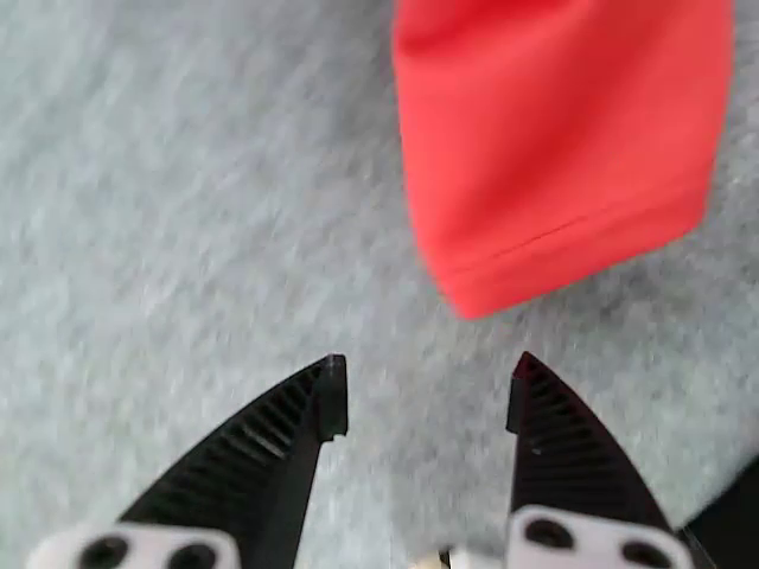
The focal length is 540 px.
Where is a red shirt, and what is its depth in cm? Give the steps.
Pixel: (557, 155)
Edges: (403, 159), (715, 159)
Apparent size = 715 − 403 = 312 px
Real size ≈ 9.2 cm
Depth = focal length × real size / apparent size = 540 × 9.2 / 312 = 15.9 cm
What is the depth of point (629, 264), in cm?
18.0
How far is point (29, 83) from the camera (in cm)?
17.4
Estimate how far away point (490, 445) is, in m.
0.20
